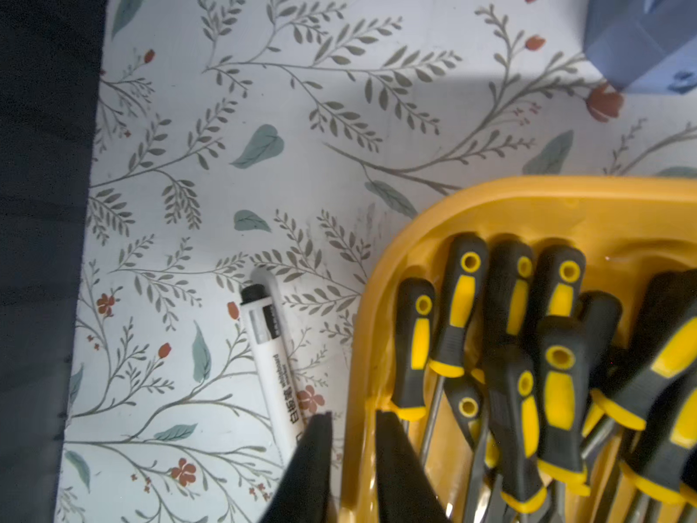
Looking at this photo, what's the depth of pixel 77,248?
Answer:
about 18.5 centimeters
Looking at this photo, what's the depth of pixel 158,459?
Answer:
about 17.6 centimeters
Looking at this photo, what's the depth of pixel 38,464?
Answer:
about 18.2 centimeters
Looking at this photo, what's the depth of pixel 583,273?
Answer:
about 11.4 centimeters
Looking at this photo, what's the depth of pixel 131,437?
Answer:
about 17.9 centimeters
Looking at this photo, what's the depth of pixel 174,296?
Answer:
about 17.4 centimeters
